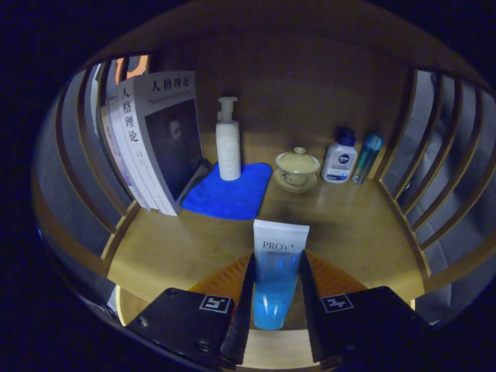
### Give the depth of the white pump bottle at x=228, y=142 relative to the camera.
28.5 cm

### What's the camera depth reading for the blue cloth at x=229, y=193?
28.6 cm

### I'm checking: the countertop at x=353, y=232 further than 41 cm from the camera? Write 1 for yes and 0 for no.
0

